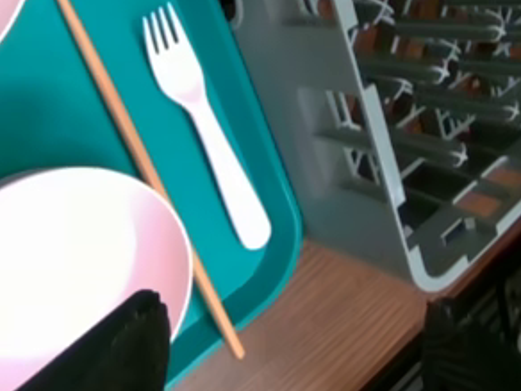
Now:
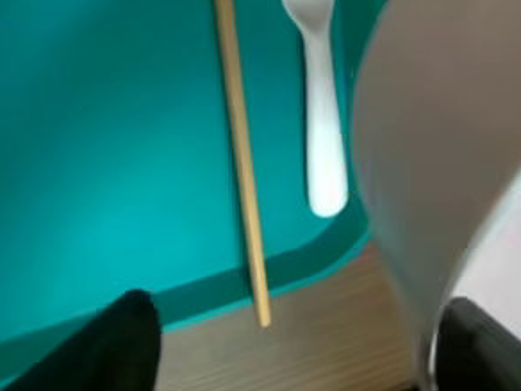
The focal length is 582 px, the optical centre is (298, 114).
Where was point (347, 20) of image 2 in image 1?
[217, 83]
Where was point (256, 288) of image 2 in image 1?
[222, 328]
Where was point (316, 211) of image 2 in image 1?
[249, 247]
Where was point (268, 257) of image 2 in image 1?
[223, 300]
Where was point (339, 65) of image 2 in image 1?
[225, 122]
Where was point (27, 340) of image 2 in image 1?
out of view
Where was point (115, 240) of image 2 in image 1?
hidden
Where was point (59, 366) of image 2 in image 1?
on the gripper
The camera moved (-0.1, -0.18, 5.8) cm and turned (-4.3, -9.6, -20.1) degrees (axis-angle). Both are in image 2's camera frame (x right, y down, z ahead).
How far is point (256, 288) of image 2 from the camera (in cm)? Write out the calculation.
In image 1: (222, 328)
Lens distortion: small
Corrected for the turn = (222, 328) rotated by (4.3, 9.6, 20.1) degrees = (260, 257)
Parallax in y = 257 - 288 = -31 px
Pixels from centre = 257 - 114 = 143 px
Depth = (focal length · move down - pixels from centre · move ahead) / parallax = (582 · (-0.18) - 143 · 5.8) / (-31) = (-104.76 - 829.4) / (-31) = -934.16 / (-31) = 30.1 cm
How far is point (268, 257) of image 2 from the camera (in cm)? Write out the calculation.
In image 1: (223, 300)
Lens distortion: small
Corrected for the turn = (223, 300) rotated by (4.3, 9.6, 20.1) degrees = (270, 232)
Parallax in y = 232 - 257 = -25 px
Pixels from centre = 232 - 114 = 118 px
Depth = (focal length · move down - pixels from centre · move ahead) / parallax = (582 · (-0.18) - 118 · 5.8) / (-25) = (-104.76 - 684.4) / (-25) = -789.16 / (-25) = 31.6 cm
